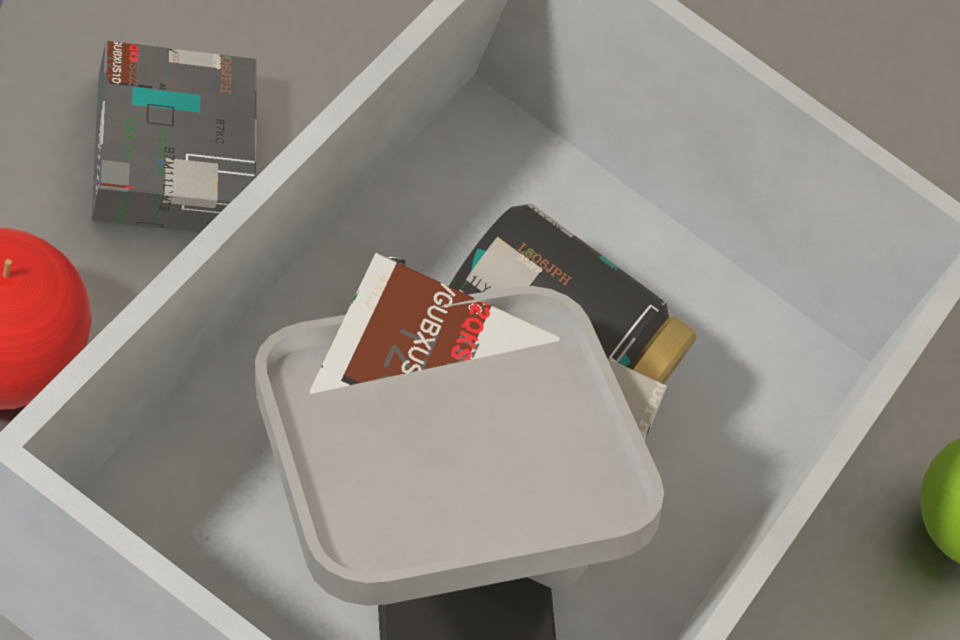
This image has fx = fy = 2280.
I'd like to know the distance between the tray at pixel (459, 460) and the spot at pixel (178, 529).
~5.7 inches
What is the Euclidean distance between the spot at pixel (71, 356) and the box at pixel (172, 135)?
Approximately 5.4 inches.
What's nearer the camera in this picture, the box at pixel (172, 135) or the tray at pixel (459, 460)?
The tray is nearer the lens.
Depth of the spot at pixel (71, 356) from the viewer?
About 37.3 inches.
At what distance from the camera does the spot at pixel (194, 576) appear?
Maybe 37.7 inches.
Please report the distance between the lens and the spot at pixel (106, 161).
Depth: 40.2 inches.
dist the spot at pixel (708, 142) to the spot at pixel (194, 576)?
That's roughly 12.5 inches.
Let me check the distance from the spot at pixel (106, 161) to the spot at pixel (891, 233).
They're about 14.0 inches apart.
